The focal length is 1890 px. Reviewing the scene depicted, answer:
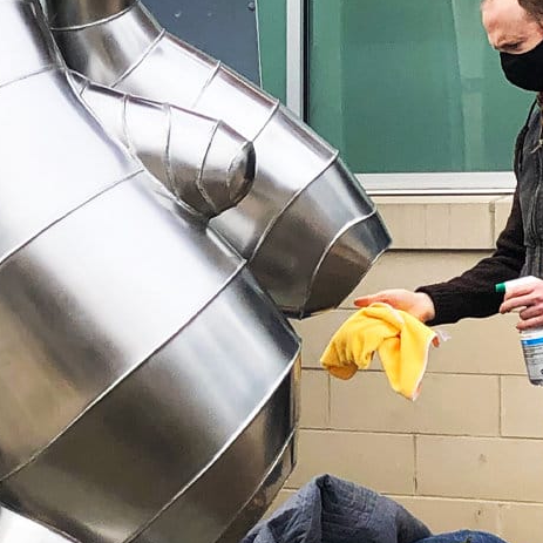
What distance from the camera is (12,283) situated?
3216 mm

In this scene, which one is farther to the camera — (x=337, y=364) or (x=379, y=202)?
(x=379, y=202)

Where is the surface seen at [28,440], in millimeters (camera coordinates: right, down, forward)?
(-425, 296, 3302)

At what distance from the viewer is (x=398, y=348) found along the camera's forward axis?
3.88 meters

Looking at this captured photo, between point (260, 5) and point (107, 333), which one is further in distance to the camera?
point (260, 5)

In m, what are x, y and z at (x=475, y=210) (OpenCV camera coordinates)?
(0.77, -0.23, 7.16)

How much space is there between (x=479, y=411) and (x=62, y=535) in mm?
3946

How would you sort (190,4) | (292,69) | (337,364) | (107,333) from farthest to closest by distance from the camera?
(292,69), (190,4), (337,364), (107,333)

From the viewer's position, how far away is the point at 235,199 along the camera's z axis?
133 inches

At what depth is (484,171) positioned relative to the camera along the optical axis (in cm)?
747

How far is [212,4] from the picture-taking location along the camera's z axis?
654 cm

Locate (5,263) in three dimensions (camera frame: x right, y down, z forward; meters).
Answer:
(-0.45, -0.01, 3.21)

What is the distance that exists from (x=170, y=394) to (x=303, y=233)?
54cm

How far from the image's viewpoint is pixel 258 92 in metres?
3.77

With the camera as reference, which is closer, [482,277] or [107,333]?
[107,333]

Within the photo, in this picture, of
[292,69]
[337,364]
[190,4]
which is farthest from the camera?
[292,69]

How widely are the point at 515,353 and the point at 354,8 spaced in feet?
5.35

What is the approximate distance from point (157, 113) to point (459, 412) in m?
4.04

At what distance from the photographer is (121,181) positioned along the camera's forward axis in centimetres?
330

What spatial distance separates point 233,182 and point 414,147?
14.3ft

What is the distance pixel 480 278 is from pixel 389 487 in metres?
3.12

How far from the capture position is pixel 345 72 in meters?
7.78

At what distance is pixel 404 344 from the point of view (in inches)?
152
